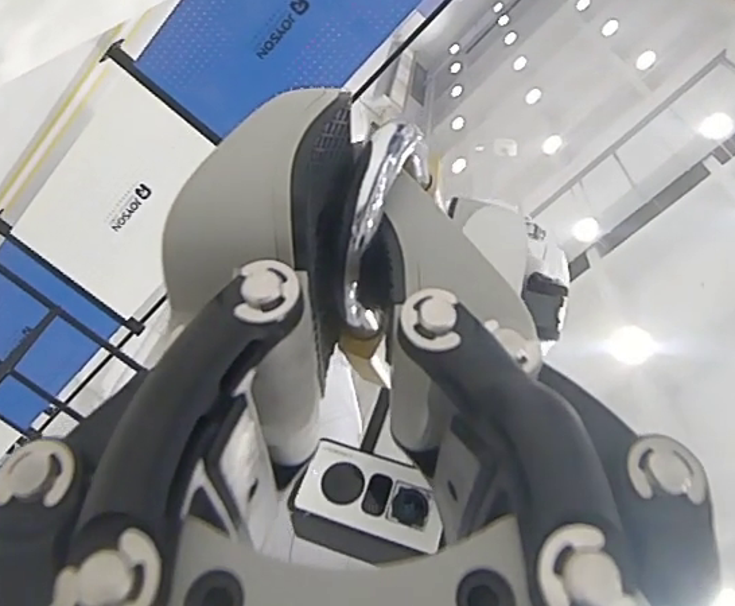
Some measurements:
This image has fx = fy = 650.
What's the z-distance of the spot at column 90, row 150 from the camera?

~4.060 meters.

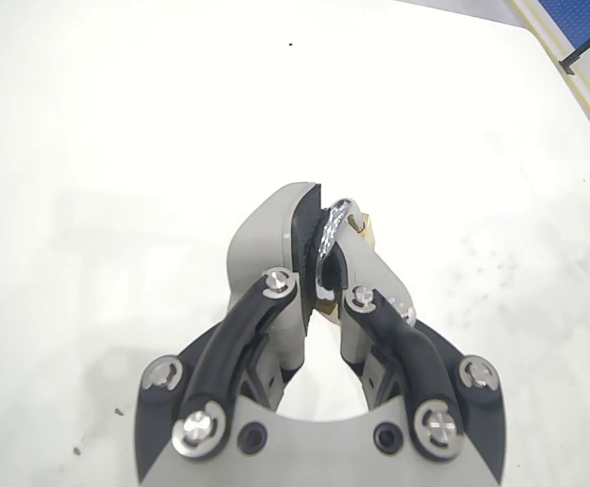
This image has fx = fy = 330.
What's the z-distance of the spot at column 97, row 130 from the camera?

~0.215 meters.

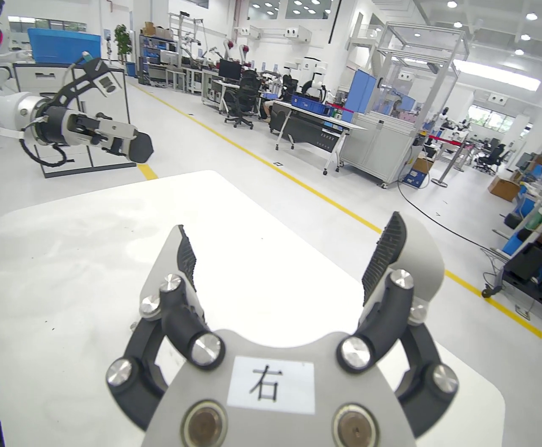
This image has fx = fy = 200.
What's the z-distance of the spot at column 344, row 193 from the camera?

~2.613 meters.

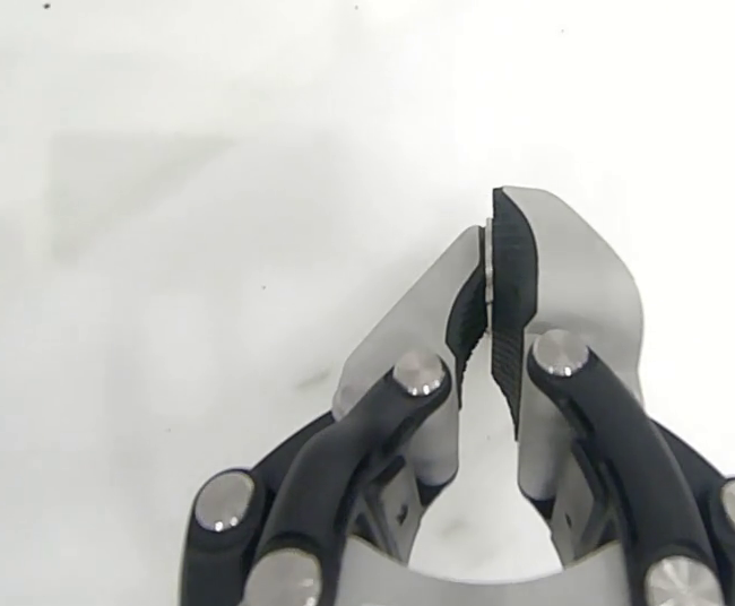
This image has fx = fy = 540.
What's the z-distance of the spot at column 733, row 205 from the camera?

~0.154 meters.

